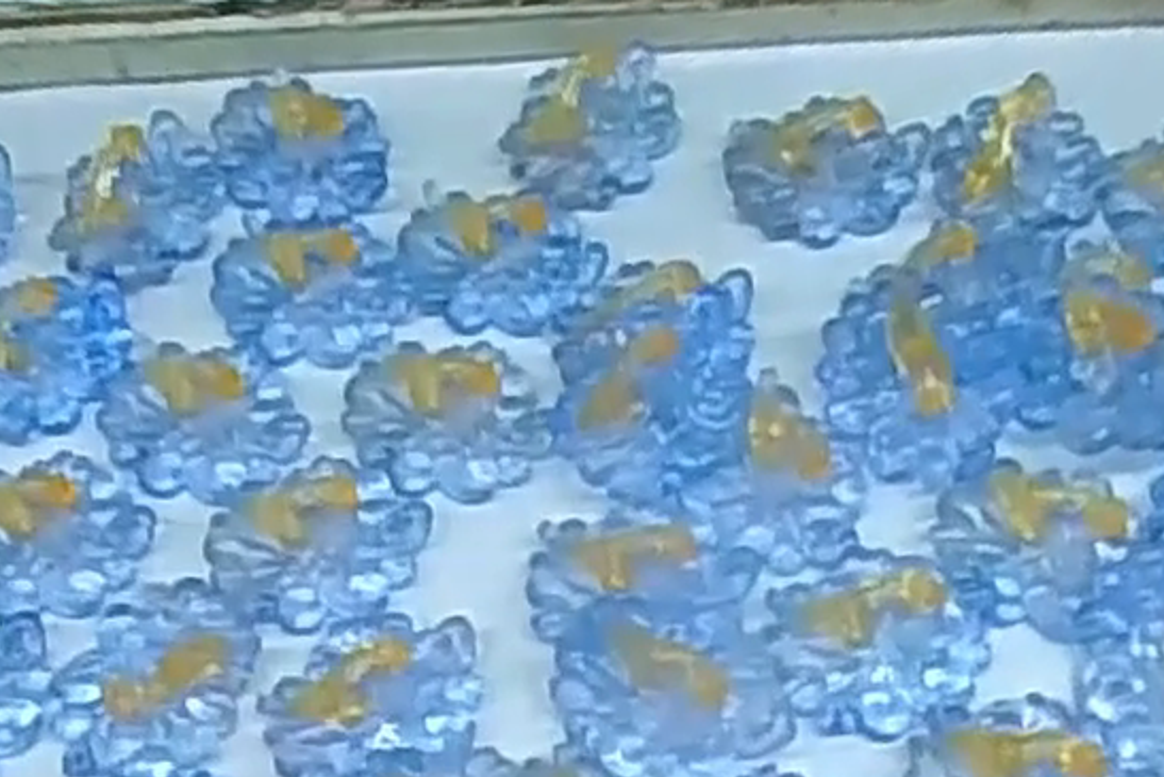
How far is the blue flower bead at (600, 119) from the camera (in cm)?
29.8
